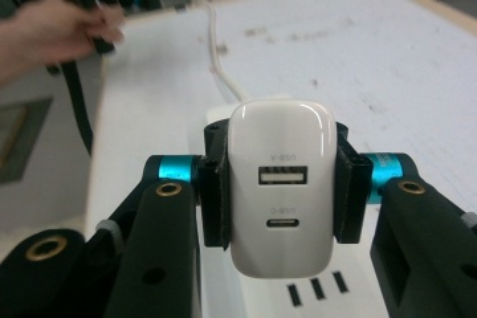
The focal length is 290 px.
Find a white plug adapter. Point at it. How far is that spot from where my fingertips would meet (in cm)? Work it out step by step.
Where the fingertips would meet: pixel (272, 175), depth ≈ 11.2 cm
White plug adapter: pixel (282, 129), depth ≈ 9.3 cm
Ahead = object depth − fingertip depth = 9.3 − 11.2 = -1.9 cm
Right of the fingertips ≈ 0.2 cm
Down from the fingertips ≈ -1.6 cm
Total distance = √(ahead² + right² + down²) = √((-1.9)² + 0.2² + (-1.6)²) = 2.5 cm
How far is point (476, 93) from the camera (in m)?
0.311
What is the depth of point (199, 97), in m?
0.350
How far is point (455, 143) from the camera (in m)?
0.266
